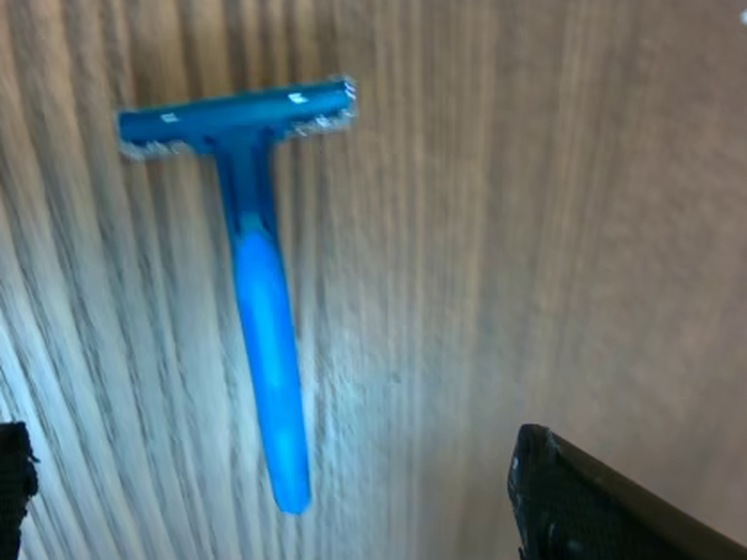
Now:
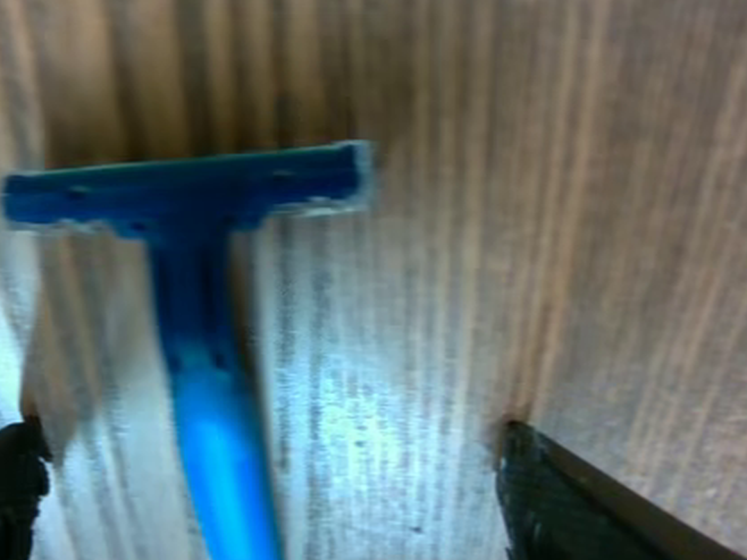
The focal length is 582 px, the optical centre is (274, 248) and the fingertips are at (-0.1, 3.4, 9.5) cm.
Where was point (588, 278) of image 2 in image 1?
[499, 168]
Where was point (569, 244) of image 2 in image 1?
[482, 145]
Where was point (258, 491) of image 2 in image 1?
[288, 327]
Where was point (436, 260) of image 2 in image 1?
[397, 162]
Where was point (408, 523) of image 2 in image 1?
[389, 370]
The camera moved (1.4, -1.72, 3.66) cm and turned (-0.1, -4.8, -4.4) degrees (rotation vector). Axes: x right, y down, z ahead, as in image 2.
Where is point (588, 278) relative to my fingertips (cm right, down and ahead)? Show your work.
Match in image 1: (499, 168)
Lens distortion: small
With the camera's turn undone = (499, 168) rotated by (0.1, 4.8, 4.4) degrees = (563, 184)
Parallax in y = 184 − 278 = -94 px
Pixels from centre = 184 − 248 = -64 px
Depth = (focal length × move down − pixels from centre × move ahead) ÷ parallax = (582 × (-1.72) − (-64) × 3.66) ÷ (-94) = (-1001.04 − (-234.24)) ÷ (-94) = -766.8 ÷ (-94) = 8.2 cm
Right of the camera = (x − centre x) × depth ÷ focal length = (588 − 274) × 8.2 ÷ 582 = 4.4 cm
Down from the camera = (y − centre y) × depth ÷ focal length = (278 − 248) × 8.2 ÷ 582 = 0.4 cm
From the fingertips = (right, down, depth) − fingertips = (4.4, 0.4, 8.2) − (-0.1, 3.4, 9.5) = (4.5, -3.0, -1.3) cm
Between the fingers? no
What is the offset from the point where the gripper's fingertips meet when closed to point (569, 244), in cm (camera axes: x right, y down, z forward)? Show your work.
Match in image 1: (482, 145)
Lens distortion: small
With the camera's turn undone = (482, 145) rotated by (0.1, 4.8, 4.4) degrees = (547, 159)
Parallax in y = 159 − 244 = -85 px
Pixels from centre = 159 − 248 = -89 px
Depth = (focal length × move down − pixels from centre × move ahead) ÷ parallax = (582 × (-1.72) − (-89) × 3.66) ÷ (-85) = (-1001.04 − (-325.74)) ÷ (-85) = -675.3 ÷ (-85) = 7.9 cm
Right of the camera = (x − centre x) × depth ÷ focal length = (569 − 274) × 7.9 ÷ 582 = 4.0 cm
Down from the camera = (y − centre y) × depth ÷ focal length = (244 − 248) × 7.9 ÷ 582 = -0.1 cm
From the fingertips = (right, down, depth) − fingertips = (4.0, -0.1, 7.9) − (-0.1, 3.4, 9.5) = (4.1, -3.5, -1.6) cm
Between the fingers? no
